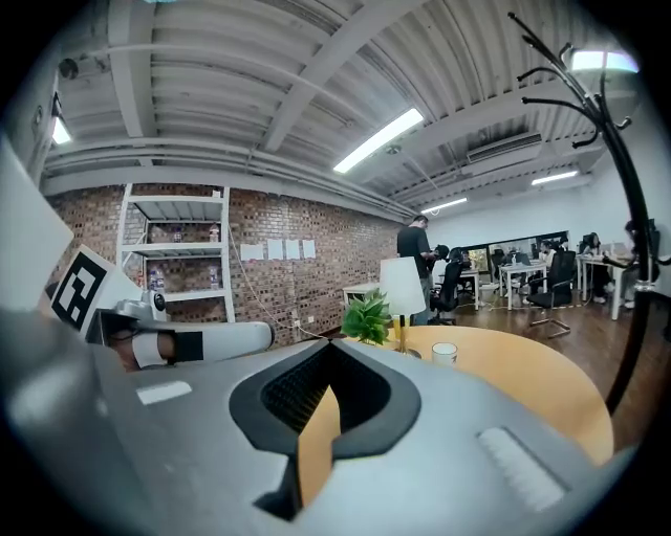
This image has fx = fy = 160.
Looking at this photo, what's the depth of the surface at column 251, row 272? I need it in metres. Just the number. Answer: 2.032
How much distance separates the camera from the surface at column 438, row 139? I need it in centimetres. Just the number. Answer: 164.9
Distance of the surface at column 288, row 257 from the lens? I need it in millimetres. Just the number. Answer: 2401
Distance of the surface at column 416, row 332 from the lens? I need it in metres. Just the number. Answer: 0.727
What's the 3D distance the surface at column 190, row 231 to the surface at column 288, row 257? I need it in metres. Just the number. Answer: 1.391
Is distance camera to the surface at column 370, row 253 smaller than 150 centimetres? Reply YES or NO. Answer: NO
